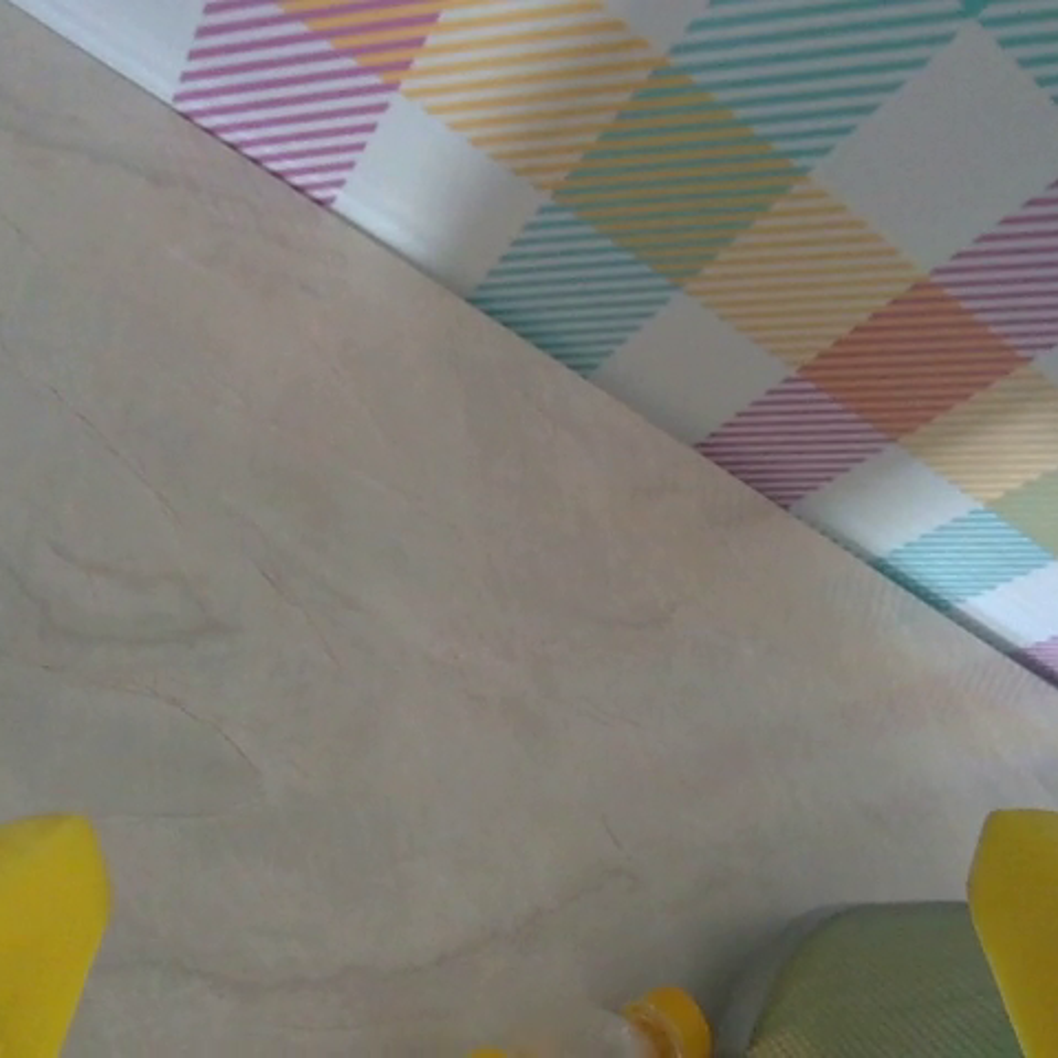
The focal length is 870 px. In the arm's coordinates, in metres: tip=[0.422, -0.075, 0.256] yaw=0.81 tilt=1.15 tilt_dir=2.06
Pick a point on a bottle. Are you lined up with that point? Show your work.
Bottle: pixel (657, 1026)
Going straight down, the gripper lands at: (74, 1017)
Gap right in the image ~ 0.194 m
Gap up in the image ~ 0.004 m
Image right, in the arm's axes = (cos(yaw), sin(yaw)) = (cos(0.81), sin(0.81)) = (0.689, 0.724)
Image up, in the arm's axes = (-sin(yaw), cos(yaw)) = (-0.724, 0.689)
Move = gap right * image right + gap up * image up = 0.194 * (0.689, 0.724) + 0.004 * (-0.724, 0.689) = (0.131, 0.143) m
Goal = tip + move = (0.422, -0.075) + (0.131, 0.143) = (0.553, 0.068) m
Length of the move = sqrt(0.131**2 + 0.143**2) = 0.194 m
Lined up (within 0.02 m)? 0.194 >= 0.02, so no
